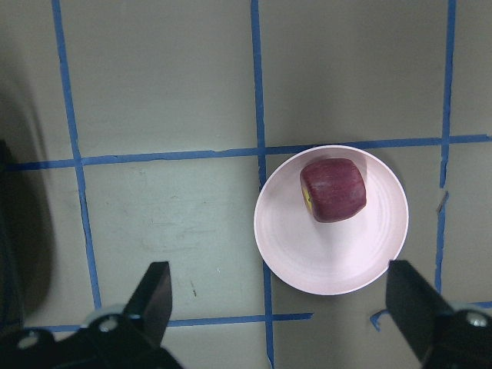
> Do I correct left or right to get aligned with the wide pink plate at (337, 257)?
right
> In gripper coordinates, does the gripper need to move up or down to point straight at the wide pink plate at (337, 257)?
down
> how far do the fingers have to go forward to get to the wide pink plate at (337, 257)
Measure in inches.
12.2 inches
